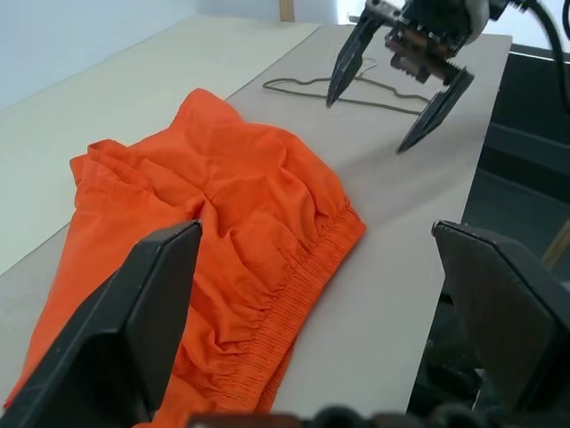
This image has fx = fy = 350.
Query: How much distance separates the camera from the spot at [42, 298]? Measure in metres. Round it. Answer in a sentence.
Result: In this image, the depth of the spot at [42, 298] is roughly 0.32 m.
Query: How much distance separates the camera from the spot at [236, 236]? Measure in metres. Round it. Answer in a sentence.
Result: In this image, the depth of the spot at [236, 236] is roughly 0.31 m.
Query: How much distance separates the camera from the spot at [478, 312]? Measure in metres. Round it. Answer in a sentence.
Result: In this image, the depth of the spot at [478, 312] is roughly 0.08 m.
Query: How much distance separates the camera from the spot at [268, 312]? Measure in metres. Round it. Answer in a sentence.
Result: In this image, the depth of the spot at [268, 312] is roughly 0.27 m.
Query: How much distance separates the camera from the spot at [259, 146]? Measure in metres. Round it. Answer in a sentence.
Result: In this image, the depth of the spot at [259, 146] is roughly 0.41 m.
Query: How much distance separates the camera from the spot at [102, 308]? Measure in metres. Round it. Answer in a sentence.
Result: In this image, the depth of the spot at [102, 308] is roughly 0.06 m.
